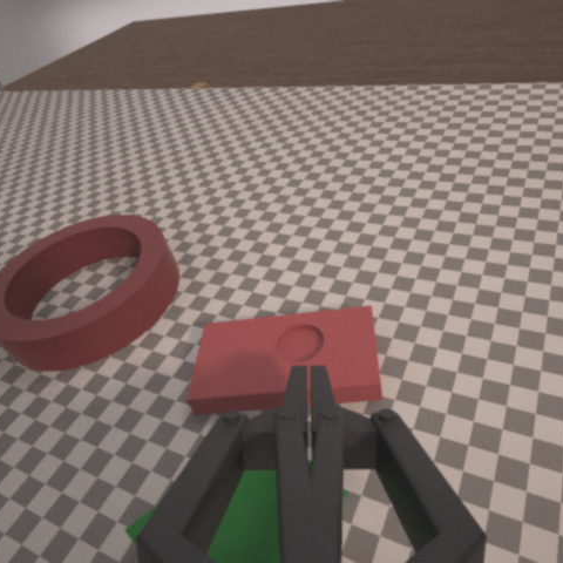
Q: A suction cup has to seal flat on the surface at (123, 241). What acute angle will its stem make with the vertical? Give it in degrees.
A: 90
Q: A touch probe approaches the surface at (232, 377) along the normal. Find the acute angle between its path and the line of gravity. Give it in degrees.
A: 0
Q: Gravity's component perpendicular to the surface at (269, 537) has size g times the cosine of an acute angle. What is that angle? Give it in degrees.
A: 13
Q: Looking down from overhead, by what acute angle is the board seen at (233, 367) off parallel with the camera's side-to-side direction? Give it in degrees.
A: 3
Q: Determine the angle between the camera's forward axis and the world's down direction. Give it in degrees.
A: 49
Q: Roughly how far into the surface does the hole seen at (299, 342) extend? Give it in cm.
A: 0.3
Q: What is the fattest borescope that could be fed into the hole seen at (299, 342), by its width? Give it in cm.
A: 2.1
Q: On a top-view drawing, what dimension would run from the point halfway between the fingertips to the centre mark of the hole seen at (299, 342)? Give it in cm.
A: 3.7
